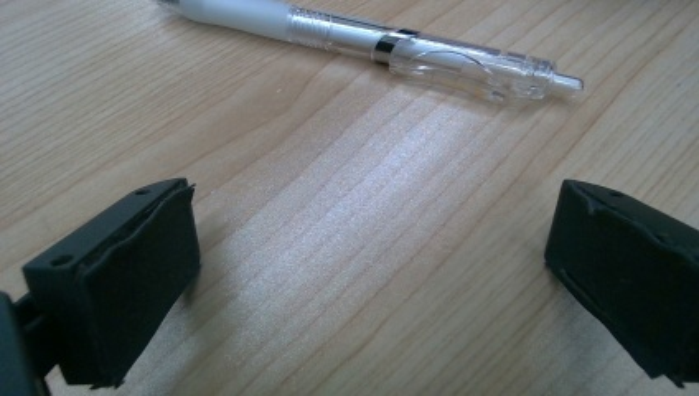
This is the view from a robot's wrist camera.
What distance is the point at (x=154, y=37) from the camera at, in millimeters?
about 125 mm

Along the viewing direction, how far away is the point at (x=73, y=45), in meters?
about 0.123 m

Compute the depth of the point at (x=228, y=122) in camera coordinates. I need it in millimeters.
about 112 mm

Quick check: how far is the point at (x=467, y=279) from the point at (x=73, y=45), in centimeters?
about 15.0 cm

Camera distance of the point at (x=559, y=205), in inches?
about 3.2 in

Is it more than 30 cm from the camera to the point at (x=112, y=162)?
no

